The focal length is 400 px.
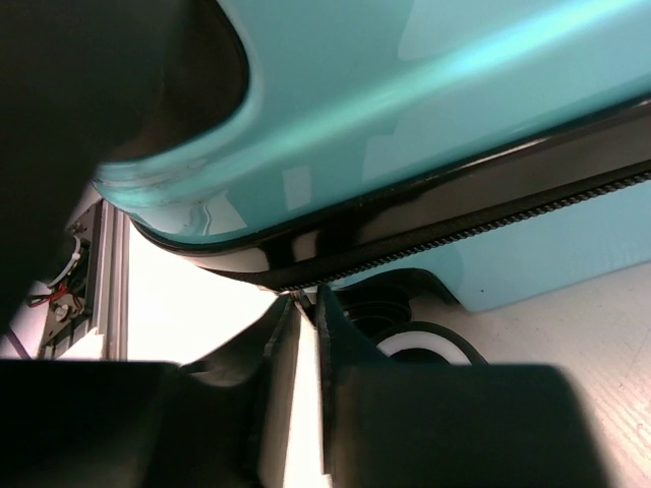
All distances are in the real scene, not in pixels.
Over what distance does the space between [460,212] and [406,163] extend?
0.027 meters

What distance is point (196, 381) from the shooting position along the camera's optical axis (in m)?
0.041

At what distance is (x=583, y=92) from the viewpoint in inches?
3.68

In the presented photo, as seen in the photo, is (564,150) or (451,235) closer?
(564,150)

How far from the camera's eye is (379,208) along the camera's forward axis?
0.116 meters

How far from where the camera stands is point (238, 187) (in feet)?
0.356

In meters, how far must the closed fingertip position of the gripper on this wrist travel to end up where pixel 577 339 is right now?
0.109

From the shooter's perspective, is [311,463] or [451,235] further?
[311,463]

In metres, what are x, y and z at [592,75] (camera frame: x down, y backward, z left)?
(-0.040, -0.090, -0.061)

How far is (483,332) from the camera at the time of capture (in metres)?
0.180

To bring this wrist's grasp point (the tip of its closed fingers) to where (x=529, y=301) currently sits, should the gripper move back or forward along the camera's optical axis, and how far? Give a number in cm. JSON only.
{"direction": "forward", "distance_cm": 2.6}

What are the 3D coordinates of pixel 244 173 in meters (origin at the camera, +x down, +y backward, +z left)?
(-0.020, -0.105, 0.021)

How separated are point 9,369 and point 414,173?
96mm

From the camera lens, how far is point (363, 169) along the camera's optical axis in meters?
0.107

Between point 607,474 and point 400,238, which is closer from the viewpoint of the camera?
point 607,474

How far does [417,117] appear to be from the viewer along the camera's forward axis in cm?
9.6

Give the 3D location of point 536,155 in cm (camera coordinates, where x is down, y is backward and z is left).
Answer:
(-2.5, -10.5, -5.6)

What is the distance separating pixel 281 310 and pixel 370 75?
2.63 inches

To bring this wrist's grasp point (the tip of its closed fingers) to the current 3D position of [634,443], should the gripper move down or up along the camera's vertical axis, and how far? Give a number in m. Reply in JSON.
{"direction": "down", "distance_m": 0.050}

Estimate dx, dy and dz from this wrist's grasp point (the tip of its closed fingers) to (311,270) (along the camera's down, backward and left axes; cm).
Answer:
(-1.0, 1.5, -0.2)

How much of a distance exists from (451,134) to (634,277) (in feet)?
0.378

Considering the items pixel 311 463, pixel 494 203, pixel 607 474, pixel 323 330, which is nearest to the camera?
pixel 607 474

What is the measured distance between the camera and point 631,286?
157 mm

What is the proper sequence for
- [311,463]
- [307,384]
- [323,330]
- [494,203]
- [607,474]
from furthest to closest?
[307,384] → [311,463] → [494,203] → [323,330] → [607,474]

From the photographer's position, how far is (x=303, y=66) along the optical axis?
0.088 metres

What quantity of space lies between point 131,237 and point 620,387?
0.430 meters

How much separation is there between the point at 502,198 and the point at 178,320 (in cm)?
26.5
